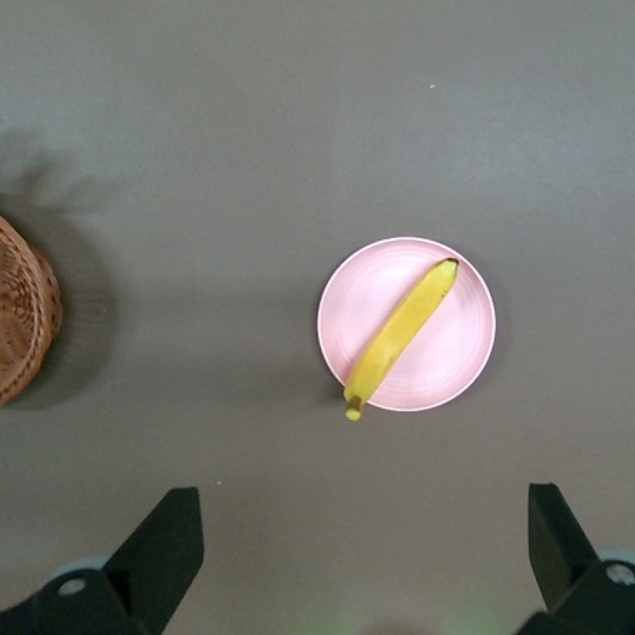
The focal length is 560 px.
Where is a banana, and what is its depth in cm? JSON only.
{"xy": [416, 308], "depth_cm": 60.0}
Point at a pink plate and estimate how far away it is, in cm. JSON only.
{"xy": [445, 359], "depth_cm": 63.7}
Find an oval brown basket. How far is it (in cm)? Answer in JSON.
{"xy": [5, 311], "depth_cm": 62.8}
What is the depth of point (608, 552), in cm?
67.1
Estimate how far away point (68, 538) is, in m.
0.69
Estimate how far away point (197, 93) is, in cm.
61.1
